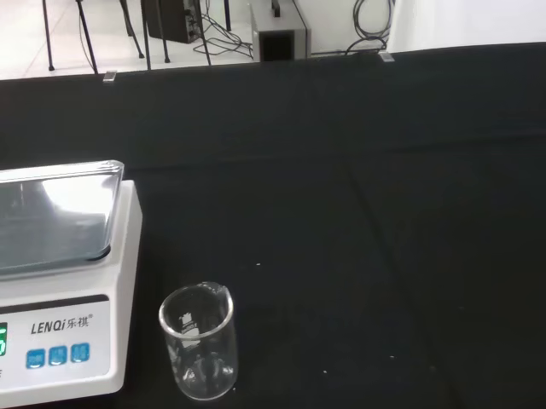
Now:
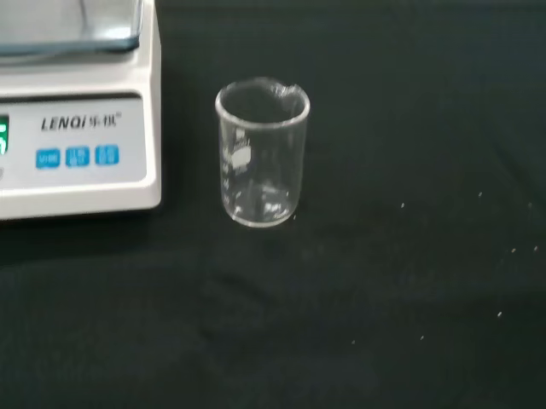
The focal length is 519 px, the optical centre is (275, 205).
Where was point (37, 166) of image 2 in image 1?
[27, 365]
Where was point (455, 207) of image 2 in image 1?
[370, 371]
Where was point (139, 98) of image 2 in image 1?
[107, 299]
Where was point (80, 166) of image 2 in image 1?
[59, 363]
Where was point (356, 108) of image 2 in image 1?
[300, 268]
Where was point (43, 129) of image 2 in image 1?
[33, 333]
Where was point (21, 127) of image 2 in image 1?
[17, 332]
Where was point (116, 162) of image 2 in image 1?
[87, 358]
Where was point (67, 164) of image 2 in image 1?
[50, 363]
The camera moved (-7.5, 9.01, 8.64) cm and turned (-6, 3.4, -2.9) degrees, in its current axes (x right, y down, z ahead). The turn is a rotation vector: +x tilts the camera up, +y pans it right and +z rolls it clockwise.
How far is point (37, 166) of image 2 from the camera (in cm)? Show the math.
In image 1: (27, 365)
Lens distortion: small
Corrected for the turn = (27, 365) rotated by (6, -3.4, 2.9) degrees = (-12, 298)
Disparity in y = 298 - 166 = 132 px
Pixels from centre = 298 - 205 = 93 px
Depth = (focal length * move down - pixels from centre * move ahead) / disparity = (519 * 9.01 - 93 * 8.64) / 132 = (4676.19 - 803.52) / 132 = 3872.67 / 132 = 29.3 cm
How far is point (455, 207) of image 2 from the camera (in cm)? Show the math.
In image 1: (370, 371)
Lens distortion: small
Corrected for the turn = (370, 371) rotated by (6, -3.4, 2.9) degrees = (329, 315)
Disparity in x = 329 - 455 = -126 px
Pixels from centre = 329 - 275 = 54 px
Depth = (focal length * move right - pixels from centre * move ahead) / disparity = (519 * (-7.5) - 54 * 8.64) / (-126) = (-3892.5 - 466.56) / (-126) = -4359.06 / (-126) = 34.6 cm
